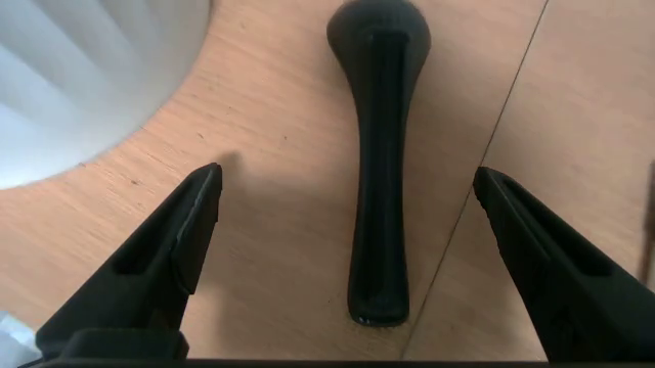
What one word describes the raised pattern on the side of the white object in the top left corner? Ridges
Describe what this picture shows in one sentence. A slim black object with a wider rounded end lies on a light brown wooden surface between two black gripper fingers, with part of a white ridged object at the top left.
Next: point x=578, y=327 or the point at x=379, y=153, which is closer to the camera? point x=578, y=327
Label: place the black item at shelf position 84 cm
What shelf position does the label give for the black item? 84 cm
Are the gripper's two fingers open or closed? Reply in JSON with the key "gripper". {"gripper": "open"}
